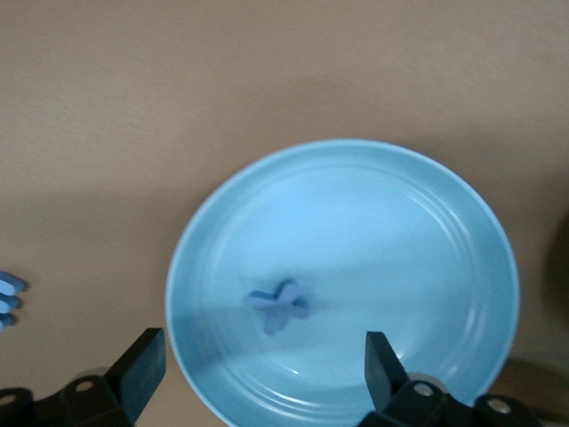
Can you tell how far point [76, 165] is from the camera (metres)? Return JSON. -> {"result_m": 0.204}
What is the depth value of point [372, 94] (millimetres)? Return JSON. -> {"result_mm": 192}
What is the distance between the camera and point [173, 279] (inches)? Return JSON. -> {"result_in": 7.5}
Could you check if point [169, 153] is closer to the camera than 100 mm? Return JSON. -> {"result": false}
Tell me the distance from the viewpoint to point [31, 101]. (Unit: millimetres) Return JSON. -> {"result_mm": 196}
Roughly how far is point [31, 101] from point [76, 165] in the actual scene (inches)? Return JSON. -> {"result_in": 1.6}
